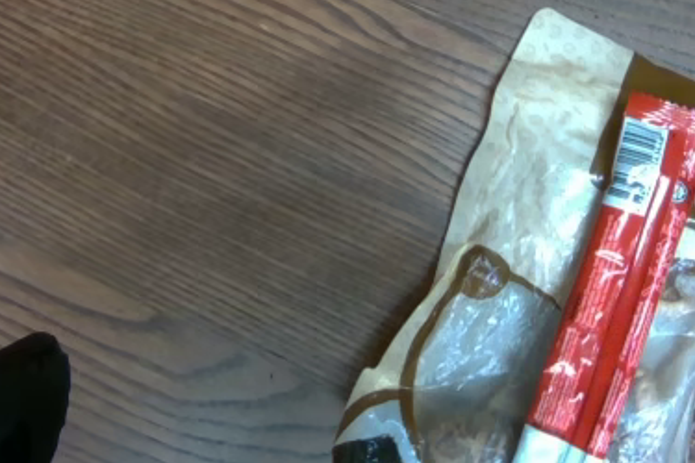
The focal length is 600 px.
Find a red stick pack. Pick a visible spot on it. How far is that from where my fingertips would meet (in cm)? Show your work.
Where the fingertips would meet: at (372, 370), depth ≈ 9.5 cm
Red stick pack: at (669, 136), depth ≈ 21.2 cm
Forward = object depth − fingertip depth = 21.2 − 9.5 = 11.7 cm
Right of the fingertips ≈ 10.4 cm
Down from the fingertips ≈ -4.1 cm
Distance = √(forward² + right² + down²) = √(11.7² + 10.4² + (-4.1)²) = 16.2 cm
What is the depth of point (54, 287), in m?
0.263
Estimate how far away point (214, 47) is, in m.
0.259
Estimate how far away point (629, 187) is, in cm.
21.1
